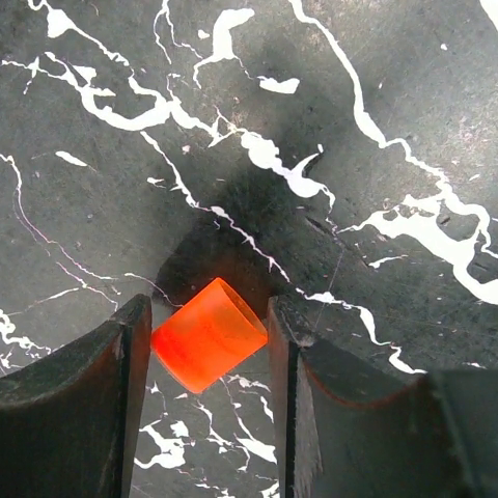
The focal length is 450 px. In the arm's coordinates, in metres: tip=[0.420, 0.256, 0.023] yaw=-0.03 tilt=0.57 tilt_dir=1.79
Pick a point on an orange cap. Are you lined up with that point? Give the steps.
Orange cap: at (212, 334)
Spot straight below the gripper: (209, 306)
Error right in the picture ≈ 0.003 m
Error up in the picture ≈ -0.004 m
Picture right, in the arm's axes = (cos(yaw), sin(yaw)) = (cos(-0.03), sin(-0.03)) = (1.000, -0.030)
Picture up, in the arm's axes = (-sin(yaw), cos(yaw)) = (0.030, 1.000)
Move = error right × picture right + error up × picture up = 0.003 × (1.000, -0.030) + (-0.004) × (0.030, 1.000) = (0.003, -0.004) m
Target = tip + move = (0.420, 0.256) + (0.003, -0.004) = (0.423, 0.252) m
Length of the move = √(0.003² + (-0.004)²) = 0.005 m
Lined up (within 0.02 m)? 0.005 < 0.02, so yes
